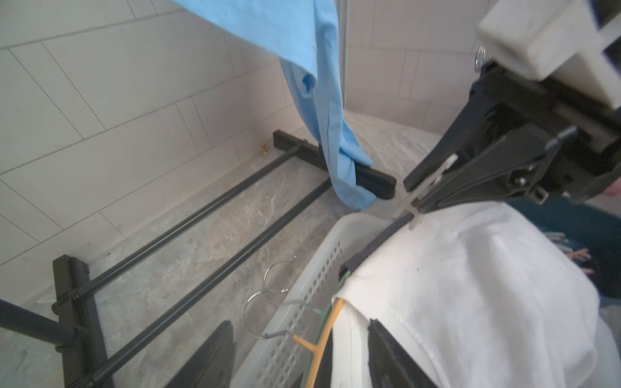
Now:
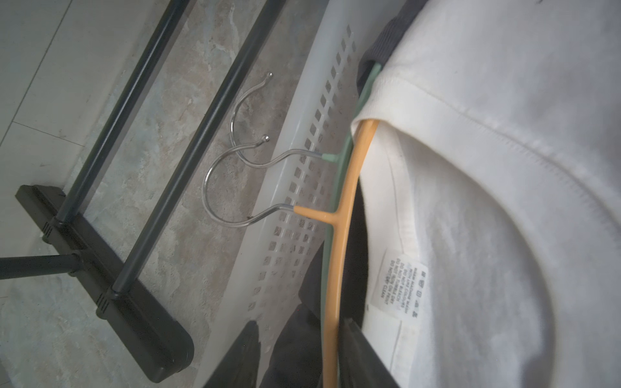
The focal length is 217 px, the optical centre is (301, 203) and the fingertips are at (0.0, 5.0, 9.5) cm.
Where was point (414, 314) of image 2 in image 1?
out of view
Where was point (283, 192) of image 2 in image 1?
[284, 325]
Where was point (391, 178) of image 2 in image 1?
[350, 335]
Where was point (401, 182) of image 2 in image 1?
[355, 339]
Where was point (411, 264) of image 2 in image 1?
out of view
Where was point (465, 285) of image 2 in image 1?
out of view
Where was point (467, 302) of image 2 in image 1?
out of view
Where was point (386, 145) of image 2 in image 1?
[349, 314]
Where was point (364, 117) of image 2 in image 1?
[338, 296]
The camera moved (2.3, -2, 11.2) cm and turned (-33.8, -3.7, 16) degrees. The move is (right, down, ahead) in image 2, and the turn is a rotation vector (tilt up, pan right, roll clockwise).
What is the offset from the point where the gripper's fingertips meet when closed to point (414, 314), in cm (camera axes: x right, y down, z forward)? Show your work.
In image 1: out of view, so can't triangulate
Depth ≈ 9.9 cm
Right of the camera ≈ 5.2 cm
Down from the camera ≈ 4.8 cm
Offset = (right, down, depth) - fingertips = (5.2, 4.8, 9.9) - (0.0, 5.0, 9.5) = (5.2, -0.2, 0.4) cm
Would closing now pinch that exact spot? no
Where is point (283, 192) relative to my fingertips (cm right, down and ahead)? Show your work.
In image 1: (284, 325)
Lens distortion: small, but non-square pixels can throw off triangulation
Depth ≈ 14.4 cm
Right of the camera = (x - centre x) · depth / focal length = (283 - 301) · 14.4 / 217 = -1.2 cm
Down from the camera = (y - centre y) · depth / focal length = (192 - 203) · 14.4 / 217 = -0.7 cm
Offset = (right, down, depth) - fingertips = (-1.2, -0.7, 14.4) - (0.0, 5.0, 9.5) = (-1.2, -5.7, 4.9) cm
Would closing now pinch that exact spot? no
